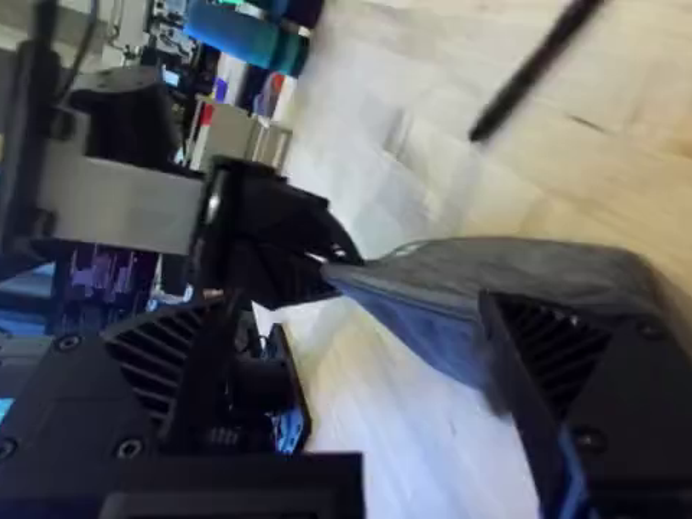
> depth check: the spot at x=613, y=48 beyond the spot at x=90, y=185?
No
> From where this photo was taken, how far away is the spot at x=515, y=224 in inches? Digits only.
13.4
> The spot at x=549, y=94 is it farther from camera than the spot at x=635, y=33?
Yes
